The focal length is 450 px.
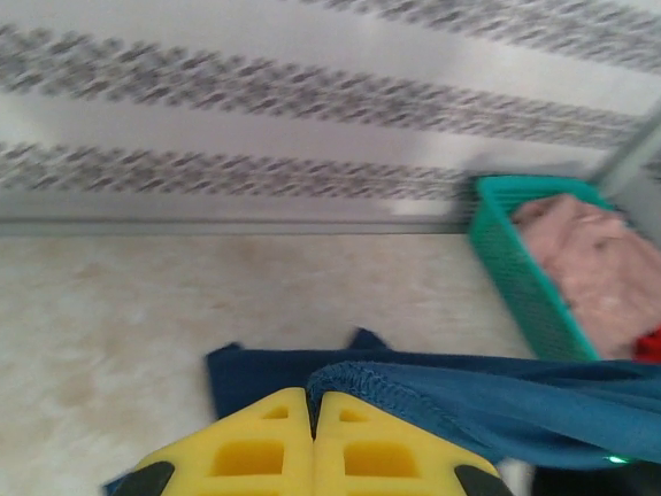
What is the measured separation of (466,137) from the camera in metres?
0.660

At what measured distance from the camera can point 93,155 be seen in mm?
507

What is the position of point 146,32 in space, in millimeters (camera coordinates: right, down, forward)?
(-174, -205, 420)

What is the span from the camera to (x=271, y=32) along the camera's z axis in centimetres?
45.6

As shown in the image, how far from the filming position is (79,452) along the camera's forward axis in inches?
15.82

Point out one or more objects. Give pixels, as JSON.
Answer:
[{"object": "t-shirt", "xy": [525, 403]}]

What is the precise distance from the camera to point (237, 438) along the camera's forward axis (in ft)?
0.232

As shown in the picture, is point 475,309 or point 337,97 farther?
point 475,309

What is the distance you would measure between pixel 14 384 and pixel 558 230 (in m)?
0.728

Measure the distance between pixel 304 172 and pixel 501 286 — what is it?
13.77 inches

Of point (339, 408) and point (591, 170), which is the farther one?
point (591, 170)

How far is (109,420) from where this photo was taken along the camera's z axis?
427mm

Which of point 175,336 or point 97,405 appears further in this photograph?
point 175,336

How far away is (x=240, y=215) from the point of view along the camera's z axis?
64.9 cm

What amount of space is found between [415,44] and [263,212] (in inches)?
11.89

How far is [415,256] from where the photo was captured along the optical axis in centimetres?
71.0

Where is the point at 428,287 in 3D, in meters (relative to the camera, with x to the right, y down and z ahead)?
(0.144, 0.059, 0.676)

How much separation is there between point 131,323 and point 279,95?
12.12 inches
